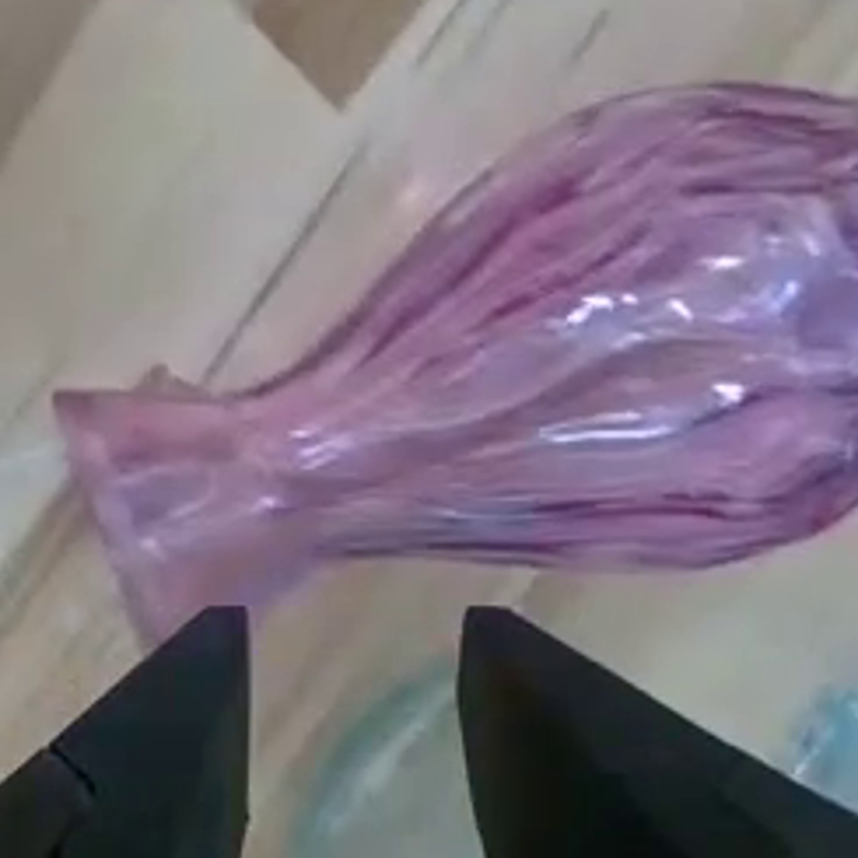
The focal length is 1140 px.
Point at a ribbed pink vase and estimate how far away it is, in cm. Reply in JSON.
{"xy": [646, 365], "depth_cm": 13.4}
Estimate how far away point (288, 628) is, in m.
0.177
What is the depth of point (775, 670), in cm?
24.7
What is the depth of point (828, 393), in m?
0.136
